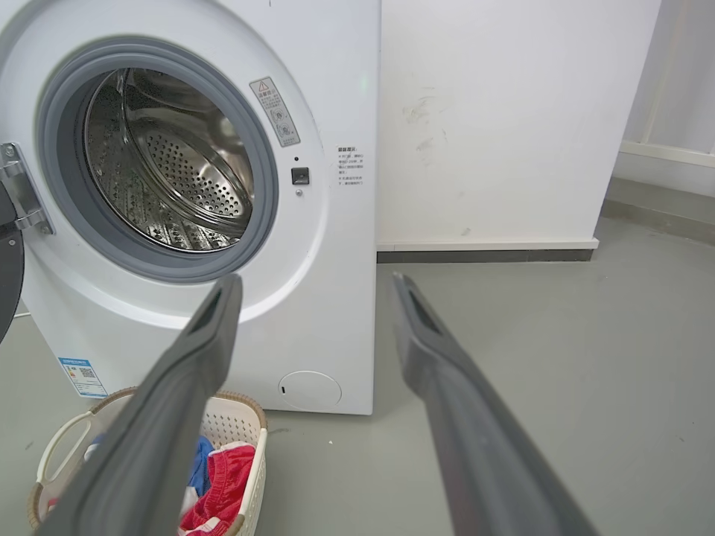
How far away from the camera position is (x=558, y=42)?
2.967 ft

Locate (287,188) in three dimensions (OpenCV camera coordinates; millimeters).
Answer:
(-93, -106, 480)

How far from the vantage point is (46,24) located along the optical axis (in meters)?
0.371

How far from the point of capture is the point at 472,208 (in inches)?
43.98

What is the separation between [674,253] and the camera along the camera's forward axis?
123.9 cm

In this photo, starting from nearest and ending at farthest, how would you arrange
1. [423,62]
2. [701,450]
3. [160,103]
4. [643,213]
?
[701,450] → [160,103] → [423,62] → [643,213]

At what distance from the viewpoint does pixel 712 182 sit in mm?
1451

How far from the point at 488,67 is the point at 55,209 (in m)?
0.970

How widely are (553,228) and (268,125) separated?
99.0 cm

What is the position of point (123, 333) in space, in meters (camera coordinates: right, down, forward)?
(-0.412, 0.117, 0.599)

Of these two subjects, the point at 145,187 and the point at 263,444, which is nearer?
the point at 263,444

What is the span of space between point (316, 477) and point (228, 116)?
0.584m

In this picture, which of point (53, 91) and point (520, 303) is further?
point (520, 303)

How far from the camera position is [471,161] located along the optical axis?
3.438 feet

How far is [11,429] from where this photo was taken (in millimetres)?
665

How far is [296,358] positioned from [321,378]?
0.203 ft

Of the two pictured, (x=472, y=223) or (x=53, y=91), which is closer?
(x=53, y=91)

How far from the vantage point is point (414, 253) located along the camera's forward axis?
119.7 centimetres

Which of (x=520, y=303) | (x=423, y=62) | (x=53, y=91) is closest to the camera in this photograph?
(x=53, y=91)

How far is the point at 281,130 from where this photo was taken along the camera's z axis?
440mm

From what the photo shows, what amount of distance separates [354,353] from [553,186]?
2.681 feet

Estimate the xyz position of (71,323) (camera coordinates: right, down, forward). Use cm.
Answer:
(-50.7, 9.9, 59.0)

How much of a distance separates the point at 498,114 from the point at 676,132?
0.874 metres
